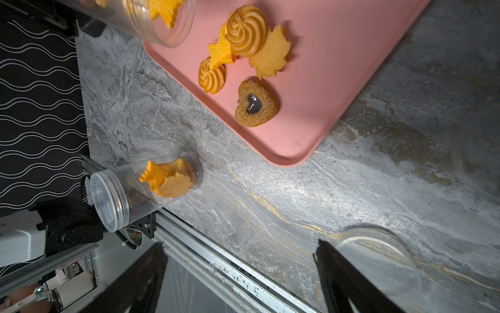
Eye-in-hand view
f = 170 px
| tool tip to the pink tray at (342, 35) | 6.8 in |
